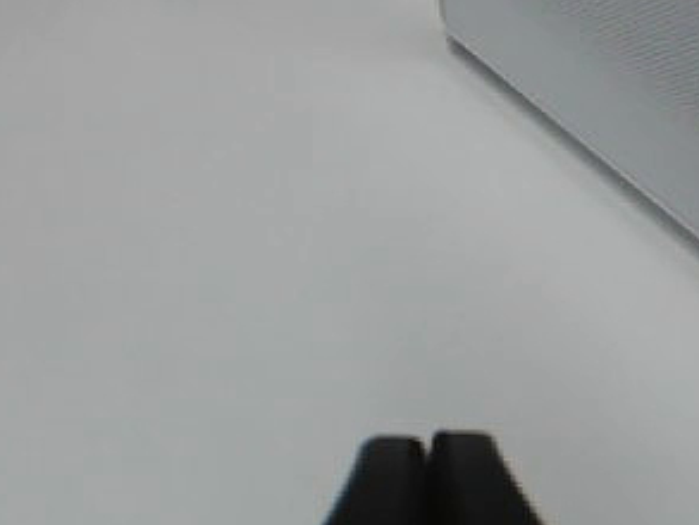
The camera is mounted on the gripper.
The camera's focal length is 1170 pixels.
Give me the range from the camera to the surface at (187, 375).
1: 76.7 centimeters
2: 44.9 centimeters
=> 2
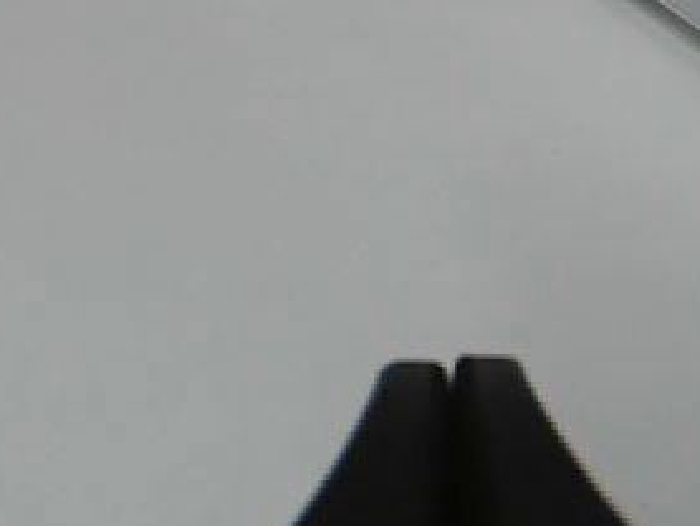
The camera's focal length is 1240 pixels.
Give me the range from the camera to the surface at (236, 481).
1: 72.0 centimeters
2: 41.1 centimeters
3: 126.1 centimeters
=> 2
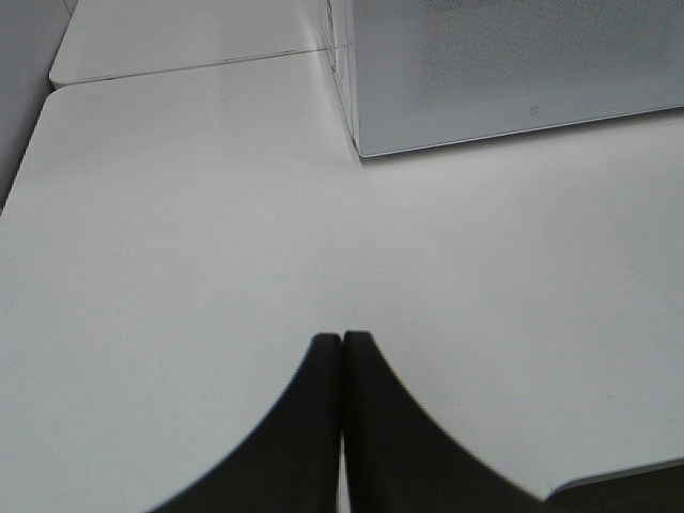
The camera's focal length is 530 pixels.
Give me the range from the camera to the surface at (361, 285).
1: 14.8 centimeters
2: 25.7 centimeters
3: 8.6 centimeters
4: 44.5 centimeters
=> 4
